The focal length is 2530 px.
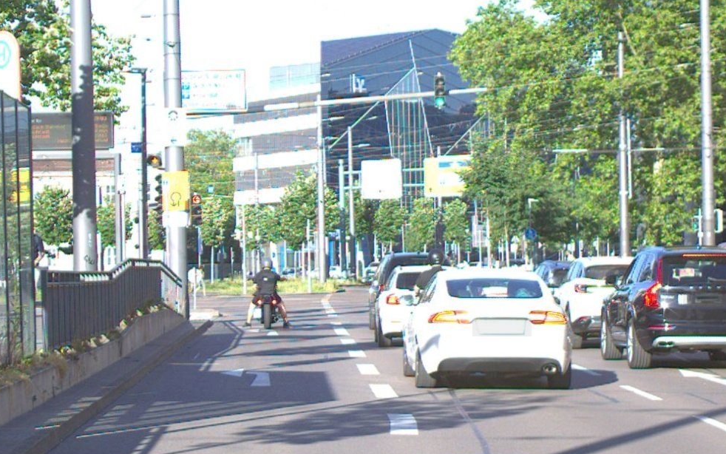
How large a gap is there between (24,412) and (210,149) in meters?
39.9

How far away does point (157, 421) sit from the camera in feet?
77.6

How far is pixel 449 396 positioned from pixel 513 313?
1922 mm

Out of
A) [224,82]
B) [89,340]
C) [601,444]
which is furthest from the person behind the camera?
[224,82]

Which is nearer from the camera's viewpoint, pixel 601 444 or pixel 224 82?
pixel 601 444

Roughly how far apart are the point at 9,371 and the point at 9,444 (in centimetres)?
292

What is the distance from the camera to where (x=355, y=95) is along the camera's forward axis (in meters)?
66.3

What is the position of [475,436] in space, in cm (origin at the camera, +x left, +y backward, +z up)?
(-98, -2211, -181)

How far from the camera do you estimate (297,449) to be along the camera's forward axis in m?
20.3

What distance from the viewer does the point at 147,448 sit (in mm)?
20361

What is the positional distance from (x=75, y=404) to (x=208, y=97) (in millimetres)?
42456

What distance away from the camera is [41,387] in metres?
22.4

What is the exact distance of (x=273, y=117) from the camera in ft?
200

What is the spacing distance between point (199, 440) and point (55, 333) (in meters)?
2.72

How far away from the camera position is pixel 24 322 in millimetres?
23490

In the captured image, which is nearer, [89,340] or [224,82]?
[89,340]

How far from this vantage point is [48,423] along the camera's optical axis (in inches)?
844

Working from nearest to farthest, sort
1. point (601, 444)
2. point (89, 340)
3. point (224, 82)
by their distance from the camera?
point (601, 444), point (89, 340), point (224, 82)

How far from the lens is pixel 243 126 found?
60.6 metres

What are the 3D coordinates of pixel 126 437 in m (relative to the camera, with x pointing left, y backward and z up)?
(2.01, -21.52, -1.78)

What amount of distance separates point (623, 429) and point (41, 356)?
17.7ft

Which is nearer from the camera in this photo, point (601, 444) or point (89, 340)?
point (601, 444)

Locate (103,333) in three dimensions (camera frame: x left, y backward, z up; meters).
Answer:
(3.16, -30.79, -1.29)
